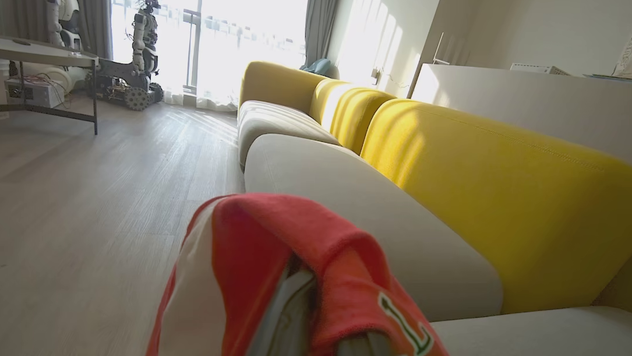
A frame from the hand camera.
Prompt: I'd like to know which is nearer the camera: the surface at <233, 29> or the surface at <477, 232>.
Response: The surface at <477, 232>

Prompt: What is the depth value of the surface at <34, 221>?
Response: Approximately 1.01 metres

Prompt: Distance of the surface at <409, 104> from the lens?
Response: Approximately 1.38 metres

